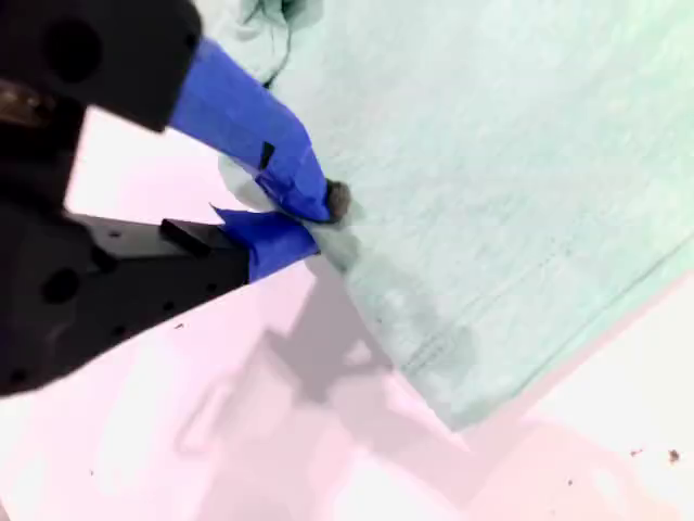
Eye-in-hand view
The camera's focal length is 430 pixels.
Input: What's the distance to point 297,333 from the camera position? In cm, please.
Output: roughly 16.0 cm
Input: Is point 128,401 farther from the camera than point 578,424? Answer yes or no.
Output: yes
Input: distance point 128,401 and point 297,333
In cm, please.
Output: roughly 12.2 cm
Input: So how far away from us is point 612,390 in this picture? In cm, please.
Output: roughly 10.1 cm
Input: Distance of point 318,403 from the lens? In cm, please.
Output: roughly 15.0 cm
